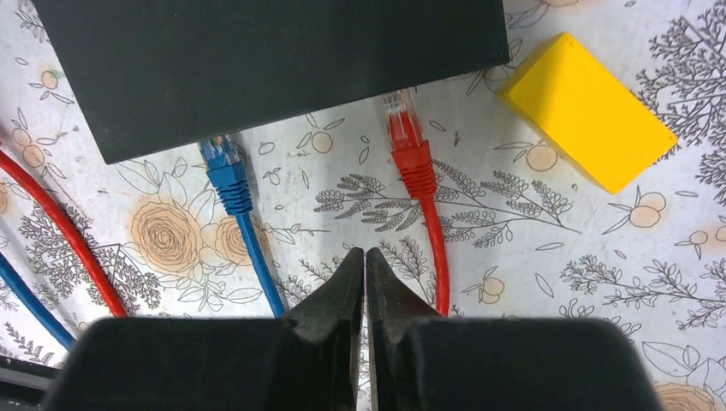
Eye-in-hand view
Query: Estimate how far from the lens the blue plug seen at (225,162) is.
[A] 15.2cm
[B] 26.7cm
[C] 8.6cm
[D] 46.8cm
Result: A
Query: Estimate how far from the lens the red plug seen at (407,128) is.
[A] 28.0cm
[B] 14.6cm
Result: B
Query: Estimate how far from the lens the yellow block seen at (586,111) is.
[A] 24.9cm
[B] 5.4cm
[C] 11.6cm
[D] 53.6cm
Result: C
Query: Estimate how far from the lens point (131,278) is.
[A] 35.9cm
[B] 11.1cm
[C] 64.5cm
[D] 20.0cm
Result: D
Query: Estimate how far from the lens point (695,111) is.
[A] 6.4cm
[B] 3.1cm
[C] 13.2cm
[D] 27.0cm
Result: C
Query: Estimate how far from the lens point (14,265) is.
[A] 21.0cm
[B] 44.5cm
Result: A
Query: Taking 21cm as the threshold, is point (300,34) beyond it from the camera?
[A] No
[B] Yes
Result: A
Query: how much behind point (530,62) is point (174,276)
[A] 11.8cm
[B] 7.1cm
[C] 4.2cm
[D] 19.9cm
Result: B
